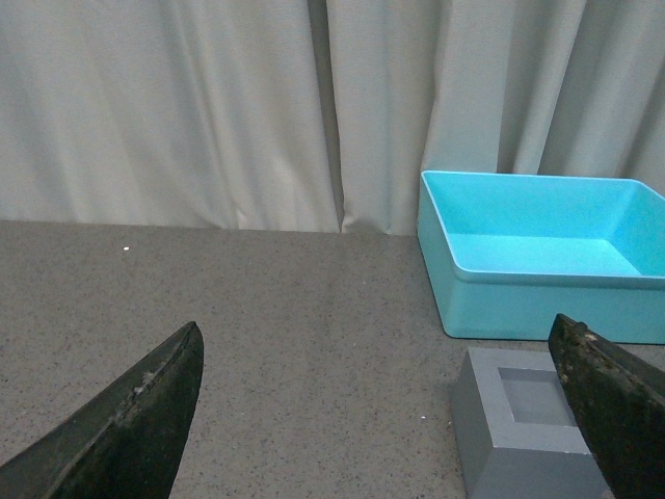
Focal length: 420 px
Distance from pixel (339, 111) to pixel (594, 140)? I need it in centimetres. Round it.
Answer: Roughly 37 cm in a straight line.
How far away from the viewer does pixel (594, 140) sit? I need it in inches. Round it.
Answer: The depth is 23 in.
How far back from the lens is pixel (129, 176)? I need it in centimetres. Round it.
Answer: Around 63 cm.
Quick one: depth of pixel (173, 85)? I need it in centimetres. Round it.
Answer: About 54 cm from the camera.
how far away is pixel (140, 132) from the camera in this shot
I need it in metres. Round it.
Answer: About 0.57 m from the camera.
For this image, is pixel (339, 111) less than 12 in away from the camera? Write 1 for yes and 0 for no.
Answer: 0
